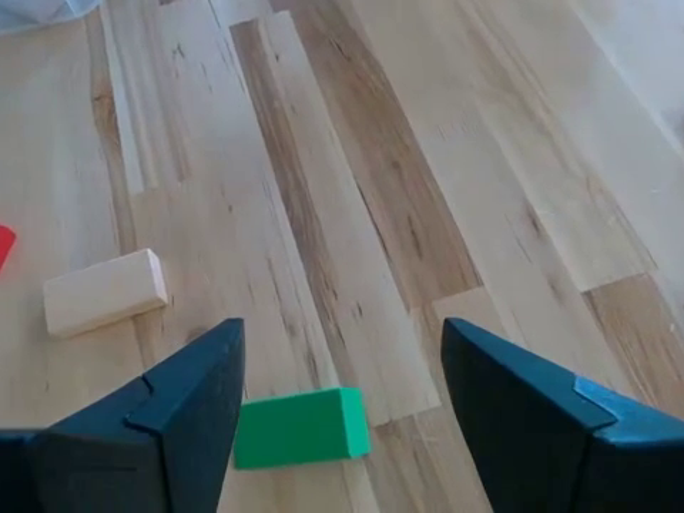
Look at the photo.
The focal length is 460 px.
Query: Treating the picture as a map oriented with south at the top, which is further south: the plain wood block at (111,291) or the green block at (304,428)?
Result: The plain wood block
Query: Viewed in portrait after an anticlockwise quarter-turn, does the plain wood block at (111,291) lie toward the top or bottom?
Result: Bottom
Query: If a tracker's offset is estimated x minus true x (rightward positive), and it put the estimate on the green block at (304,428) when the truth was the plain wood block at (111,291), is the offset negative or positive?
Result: Positive
